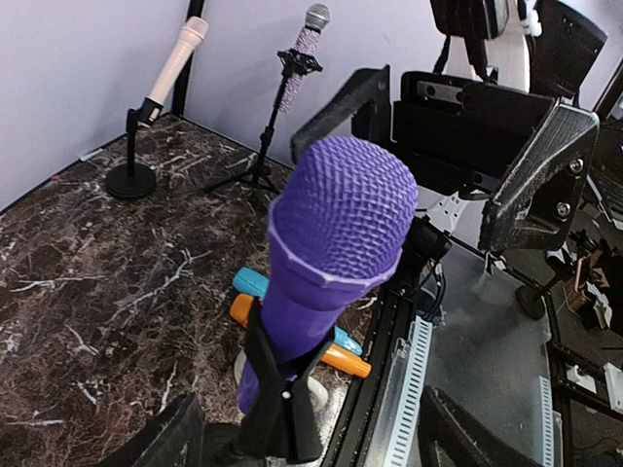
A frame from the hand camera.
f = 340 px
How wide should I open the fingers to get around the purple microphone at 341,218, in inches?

To fit around the purple microphone at 341,218, the fingers should spread 1.7 in.

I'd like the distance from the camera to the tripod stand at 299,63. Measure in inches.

The camera is separated from the tripod stand at 299,63 by 22.3 in.

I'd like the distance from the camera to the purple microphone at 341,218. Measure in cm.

In this image, the depth of the purple microphone at 341,218 is roughly 9.6 cm.

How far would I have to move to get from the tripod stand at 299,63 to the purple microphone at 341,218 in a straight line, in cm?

As the crow flies, the tripod stand at 299,63 to the purple microphone at 341,218 is 56.7 cm.

